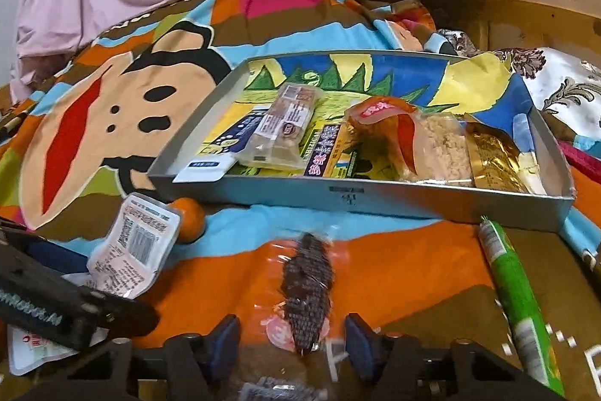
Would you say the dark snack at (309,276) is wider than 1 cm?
yes
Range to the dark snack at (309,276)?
Somewhere near 6.9 in.
